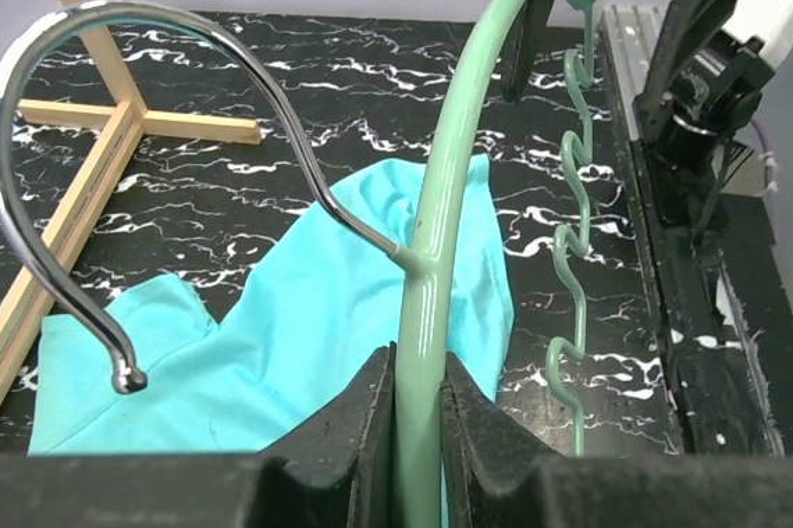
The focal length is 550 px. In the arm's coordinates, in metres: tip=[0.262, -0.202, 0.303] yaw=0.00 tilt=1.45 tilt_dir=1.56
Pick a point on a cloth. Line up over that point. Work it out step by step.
Cloth: pixel (234, 382)
Spot straight below the gripper: (417, 364)
Error right in the image ≈ -0.145 m
Error up in the image ≈ 0.116 m (measured in the arm's xy plane; from this camera angle, the point appears below the landing spot)
Image right, in the arm's axes = (cos(yaw), sin(yaw)) = (cos(0.00), sin(0.00)) = (1.000, 0.000)
Image up, in the arm's axes = (-sin(yaw), cos(yaw)) = (0.000, 1.000)
Move = error right × image right + error up × image up = -0.145 × (1.000, 0.000) + 0.116 × (0.000, 1.000) = (-0.145, 0.116) m
Target = tip + move = (0.262, -0.202) + (-0.145, 0.116) = (0.117, -0.086) m
Length of the move = √((-0.145)² + 0.116²) = 0.186 m
Lined up before moving (within 0.02 m)? 0.186 ≥ 0.02, so no
